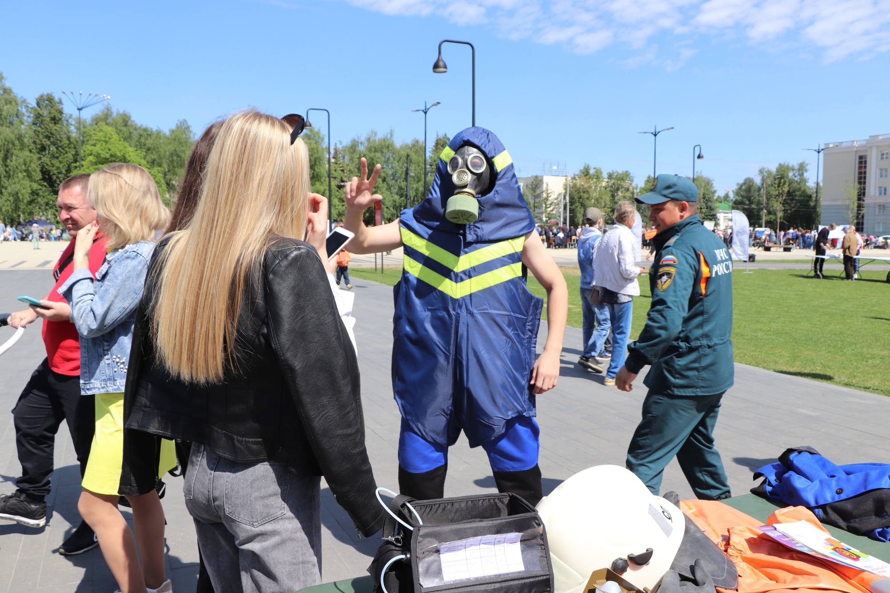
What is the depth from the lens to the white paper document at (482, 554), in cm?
167.9
